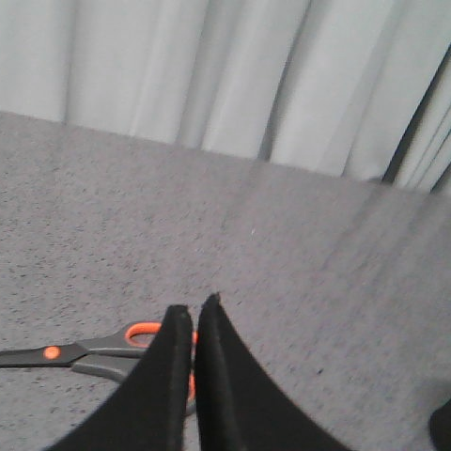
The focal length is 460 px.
Q: Should you shift left or right to be lined up with the scissors?
A: left
Q: The scissors — depth?
A: approximately 33.8 cm
